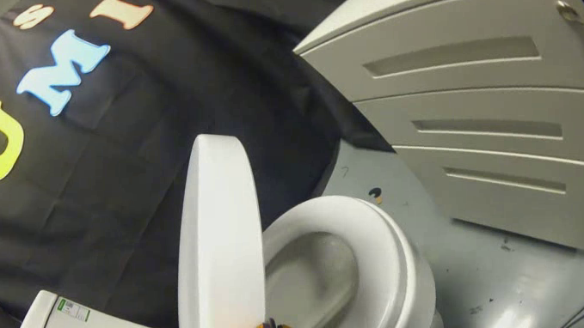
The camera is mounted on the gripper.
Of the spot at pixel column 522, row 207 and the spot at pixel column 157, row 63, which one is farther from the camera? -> The spot at pixel column 157, row 63
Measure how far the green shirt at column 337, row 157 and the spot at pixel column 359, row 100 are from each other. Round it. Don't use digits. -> No green shirt in view
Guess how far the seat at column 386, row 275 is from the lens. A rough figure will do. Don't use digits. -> Two hundred thirty millimetres
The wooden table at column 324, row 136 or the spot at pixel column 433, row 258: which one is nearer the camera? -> Not visible
